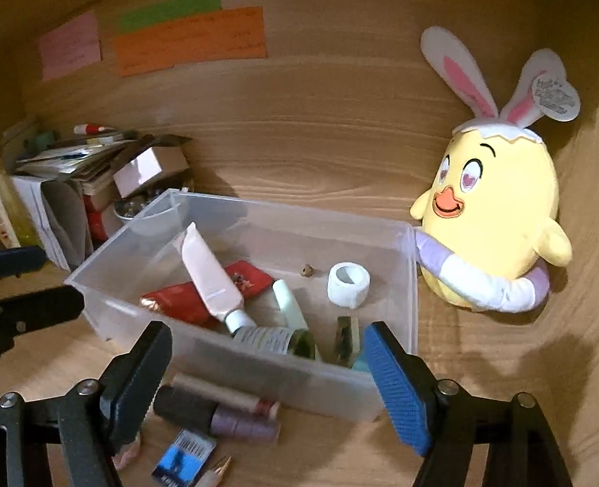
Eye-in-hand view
Estimate the distance that separates the red packet near (184, 303) and the blue packet near (184, 461). Answer in centimetres.
Taking depth into account, the red packet near (184, 303) and the blue packet near (184, 461) are 13.5 cm apart.
Is the dark-capped purple bottle near (218, 413) nearer to the point the photo was taken from than the red packet near (184, 303)?
Yes
So is the white tape roll near (348, 285) further from the camera than 19 cm, would you say?
Yes
Tell me if the spot at pixel (339, 427) is nearer to the camera than 7 cm.
No
Nearer to camera: the spot at pixel (193, 350), or the pink tube near (210, 281)?
Comparing the spot at pixel (193, 350) with the pink tube near (210, 281), the nearer to the camera is the spot at pixel (193, 350).
Which of the blue packet near (184, 461) or the spot at pixel (160, 264) is the shorter distance from the camera?
Of the two, the blue packet near (184, 461) and the spot at pixel (160, 264), the one nearest the camera is the blue packet near (184, 461).
Would you say the spot at pixel (177, 137) or the spot at pixel (163, 404) is farther from the camera?
Checking the spot at pixel (177, 137) against the spot at pixel (163, 404), the farther from the camera turns out to be the spot at pixel (177, 137).
From where this photo was taken, how far away is the spot at pixel (24, 211)? Answer in centimetres.
Looking through the camera, the spot at pixel (24, 211) is about 27.0 cm away.
